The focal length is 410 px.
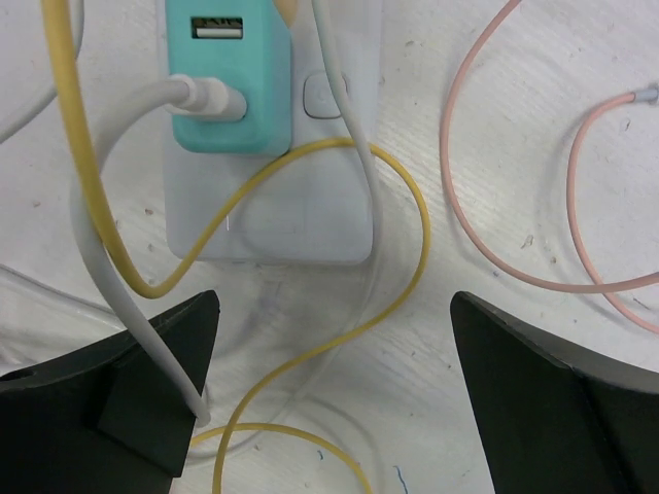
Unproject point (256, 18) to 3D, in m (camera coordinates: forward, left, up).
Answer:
(0.101, 0.020, 0.059)

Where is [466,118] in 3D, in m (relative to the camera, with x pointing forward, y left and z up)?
(0.174, -0.056, 0.058)

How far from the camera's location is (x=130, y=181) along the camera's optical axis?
177 mm

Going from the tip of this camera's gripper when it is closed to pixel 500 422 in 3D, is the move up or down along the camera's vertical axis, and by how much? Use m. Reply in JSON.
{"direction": "down", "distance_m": 0.027}

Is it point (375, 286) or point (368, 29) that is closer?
point (368, 29)

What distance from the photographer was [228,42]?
101 millimetres

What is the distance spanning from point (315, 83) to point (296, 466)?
0.576 feet

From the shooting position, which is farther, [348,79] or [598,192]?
[598,192]

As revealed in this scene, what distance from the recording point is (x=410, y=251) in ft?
0.600

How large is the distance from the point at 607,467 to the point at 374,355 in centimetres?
12.7

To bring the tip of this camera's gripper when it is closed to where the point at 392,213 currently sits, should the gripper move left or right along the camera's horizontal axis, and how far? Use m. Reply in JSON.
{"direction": "right", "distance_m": 0.026}

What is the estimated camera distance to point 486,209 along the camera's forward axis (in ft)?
0.591

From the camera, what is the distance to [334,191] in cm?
15.3

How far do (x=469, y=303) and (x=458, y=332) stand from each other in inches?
0.59

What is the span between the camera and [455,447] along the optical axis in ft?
0.650

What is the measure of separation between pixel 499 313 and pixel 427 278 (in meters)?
0.066

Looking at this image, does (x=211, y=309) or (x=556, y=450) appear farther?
(x=211, y=309)

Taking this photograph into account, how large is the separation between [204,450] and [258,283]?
0.292 ft

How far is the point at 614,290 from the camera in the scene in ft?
0.612

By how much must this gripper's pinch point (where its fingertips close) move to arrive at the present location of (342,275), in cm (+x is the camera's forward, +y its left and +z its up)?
(3.5, -0.3, 0.8)

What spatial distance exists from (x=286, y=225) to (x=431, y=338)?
8.7 cm

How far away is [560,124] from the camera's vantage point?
0.175 meters

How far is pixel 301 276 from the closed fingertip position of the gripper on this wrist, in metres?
0.038

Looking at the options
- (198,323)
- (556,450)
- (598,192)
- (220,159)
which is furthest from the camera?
(598,192)

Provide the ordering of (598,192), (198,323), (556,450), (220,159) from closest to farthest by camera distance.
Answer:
(556,450), (198,323), (220,159), (598,192)

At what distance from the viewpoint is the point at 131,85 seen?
171 millimetres

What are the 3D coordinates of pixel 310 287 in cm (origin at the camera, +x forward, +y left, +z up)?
(18.5, 1.2, -1.6)
